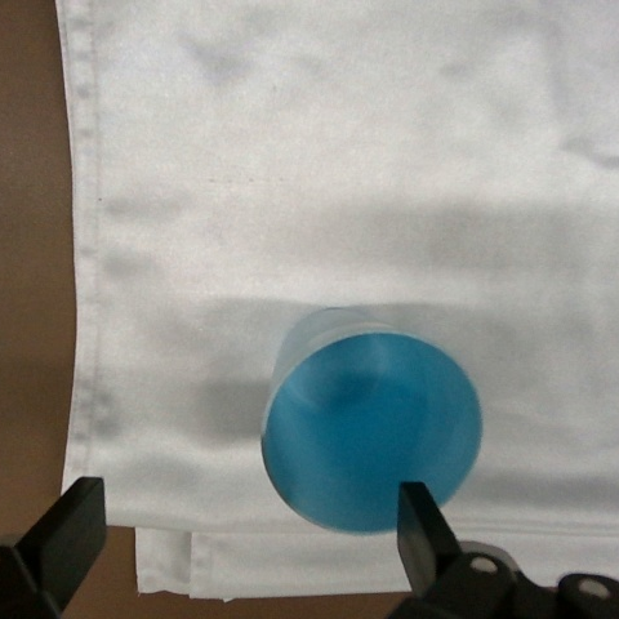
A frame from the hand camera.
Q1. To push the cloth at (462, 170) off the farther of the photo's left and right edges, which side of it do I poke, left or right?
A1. Right

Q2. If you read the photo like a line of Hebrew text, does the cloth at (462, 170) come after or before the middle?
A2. Before

